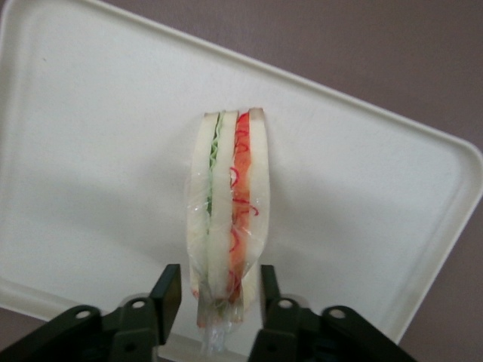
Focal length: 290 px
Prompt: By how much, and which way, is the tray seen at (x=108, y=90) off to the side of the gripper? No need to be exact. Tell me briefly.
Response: Approximately 0.09 m left.

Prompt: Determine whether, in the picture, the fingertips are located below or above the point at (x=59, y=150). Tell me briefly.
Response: The fingertips appear below the point at (x=59, y=150) in the picture.

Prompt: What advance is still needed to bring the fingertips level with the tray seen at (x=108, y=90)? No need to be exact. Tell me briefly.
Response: The tray seen at (x=108, y=90): 0.08 m.

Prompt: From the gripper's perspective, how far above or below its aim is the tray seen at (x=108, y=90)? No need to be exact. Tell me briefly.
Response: The tray seen at (x=108, y=90) is 0.11 m up.

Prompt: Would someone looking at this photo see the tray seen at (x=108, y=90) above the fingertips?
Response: Yes.

